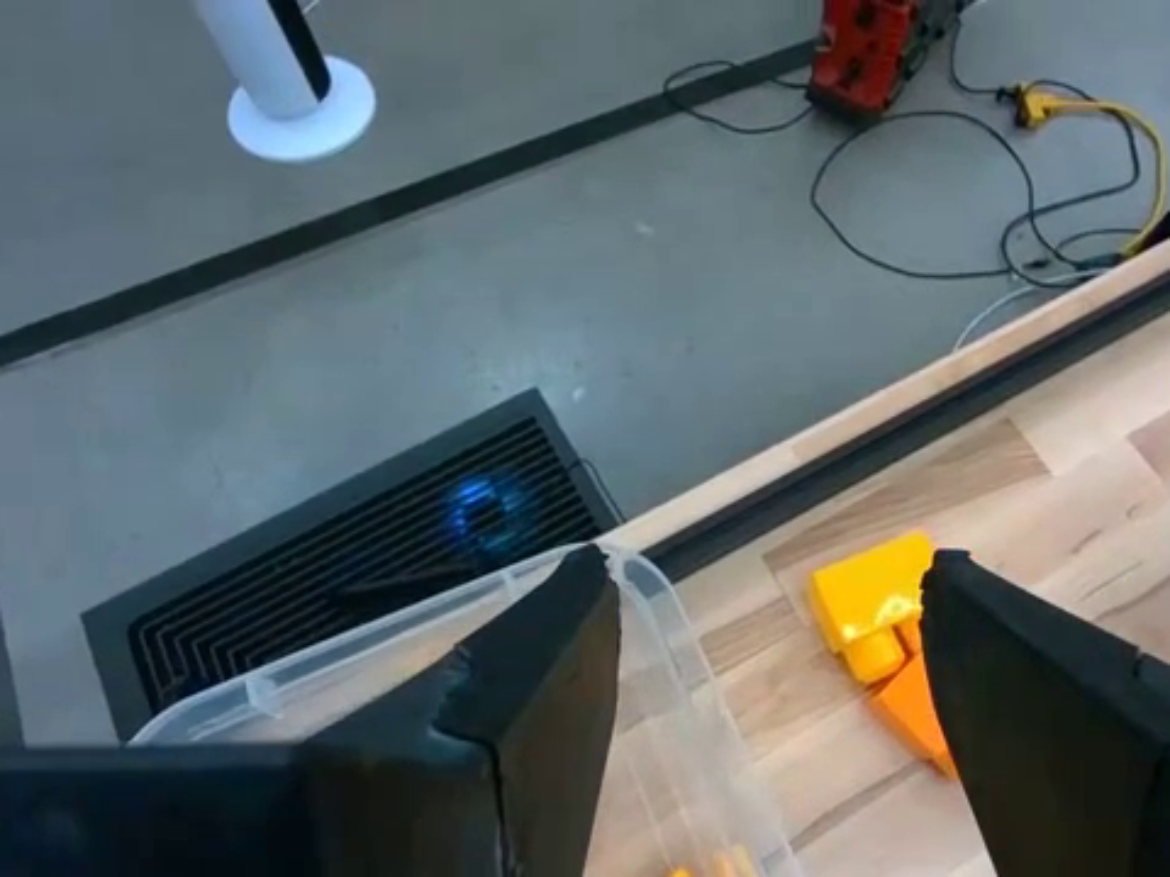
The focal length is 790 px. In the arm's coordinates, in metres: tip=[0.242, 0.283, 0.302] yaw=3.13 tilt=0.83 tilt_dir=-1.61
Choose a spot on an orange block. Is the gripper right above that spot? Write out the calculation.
Orange block: at (903, 702)
Where the gripper would land: (721, 737)
Offset right in the image ≈ 0.091 m
Offset up in the image ≈ 0.030 m
Image right, in the arm's axes = (cos(yaw), sin(yaw)) = (cos(3.13), sin(3.13)) = (-1.000, 0.012)
Image up, in the arm's axes = (-sin(yaw), cos(yaw)) = (-0.012, -1.000)
Move = offset right × image right + offset up × image up = 0.091 × (-1.000, 0.012) + 0.030 × (-0.012, -1.000) = (-0.091, -0.029) m
Goal = tip + move = (0.242, 0.283) + (-0.091, -0.029) = (0.151, 0.254) m
Length of the move = √((-0.091)² + (-0.029)²) = 0.096 m
Lined up (within 0.02 m)? 0.096 ≥ 0.02, so no
